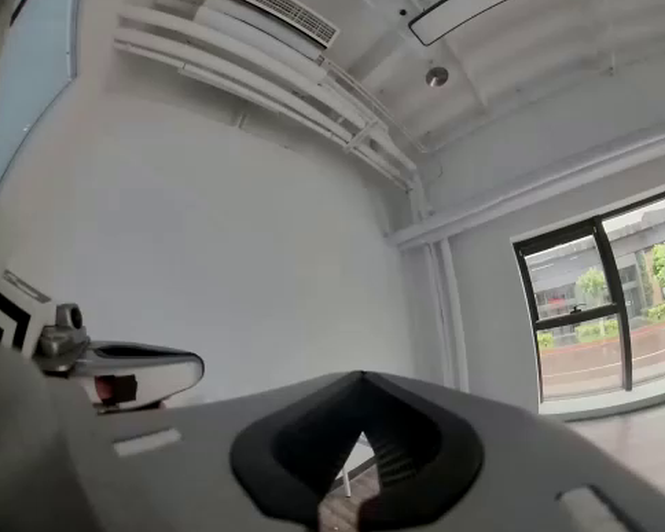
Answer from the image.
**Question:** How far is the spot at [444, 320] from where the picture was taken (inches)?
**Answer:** 68.8 inches or so.

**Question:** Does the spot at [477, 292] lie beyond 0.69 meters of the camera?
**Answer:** yes

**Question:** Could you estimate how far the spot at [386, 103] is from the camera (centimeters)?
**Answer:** Depth: 182.5 centimeters.

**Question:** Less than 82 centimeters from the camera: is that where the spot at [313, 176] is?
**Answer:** no

